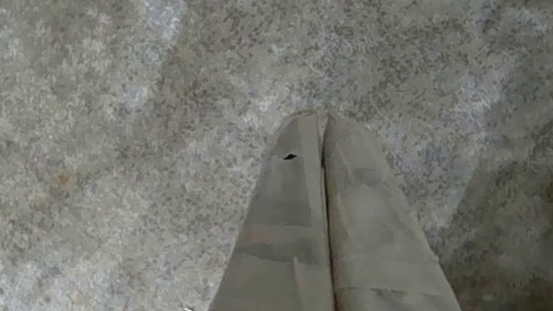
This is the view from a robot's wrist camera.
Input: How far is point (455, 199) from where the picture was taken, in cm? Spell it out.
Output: fifty centimetres
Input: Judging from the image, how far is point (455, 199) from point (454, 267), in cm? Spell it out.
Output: six centimetres
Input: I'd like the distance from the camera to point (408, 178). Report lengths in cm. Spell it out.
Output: forty-nine centimetres
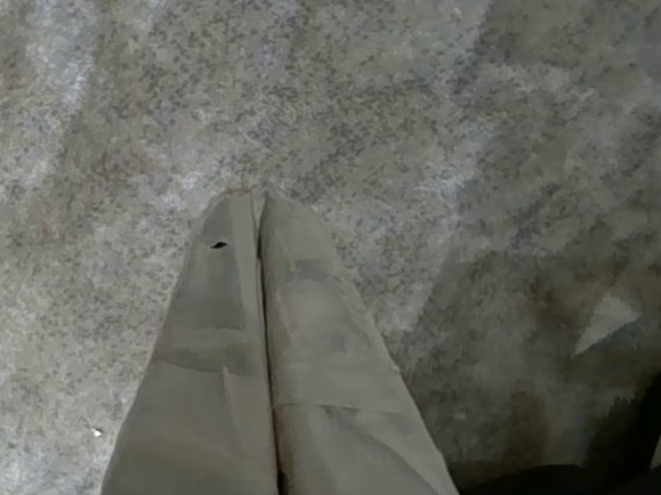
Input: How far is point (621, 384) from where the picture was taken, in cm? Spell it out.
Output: fifty-five centimetres
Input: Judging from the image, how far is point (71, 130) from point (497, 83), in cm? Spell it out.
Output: twenty-seven centimetres
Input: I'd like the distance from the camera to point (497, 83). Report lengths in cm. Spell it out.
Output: forty-nine centimetres
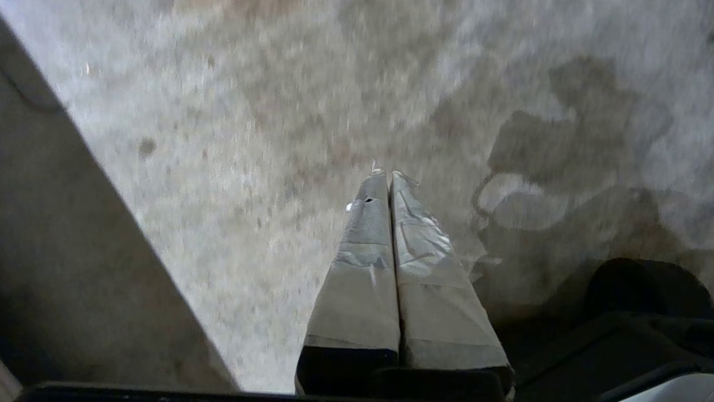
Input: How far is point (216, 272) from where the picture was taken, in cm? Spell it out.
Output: fifty-two centimetres
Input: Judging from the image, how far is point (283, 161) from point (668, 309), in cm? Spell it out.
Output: forty-three centimetres
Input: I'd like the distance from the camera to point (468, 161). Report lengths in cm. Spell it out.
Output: forty-seven centimetres
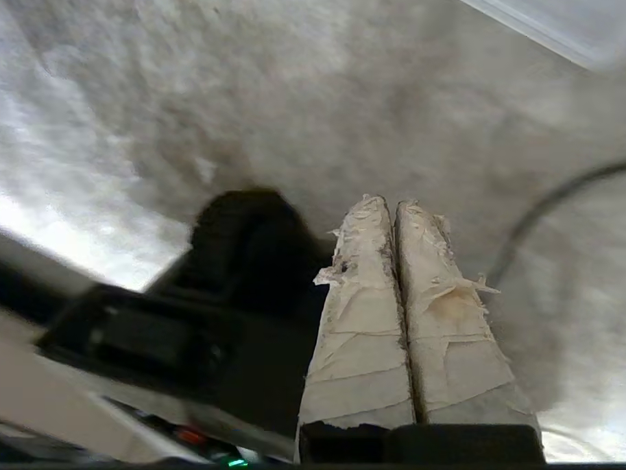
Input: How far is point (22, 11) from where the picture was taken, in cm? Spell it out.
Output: forty-four centimetres
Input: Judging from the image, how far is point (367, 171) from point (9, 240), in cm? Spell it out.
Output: one hundred two centimetres
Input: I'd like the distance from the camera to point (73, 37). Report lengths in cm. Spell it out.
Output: forty-four centimetres
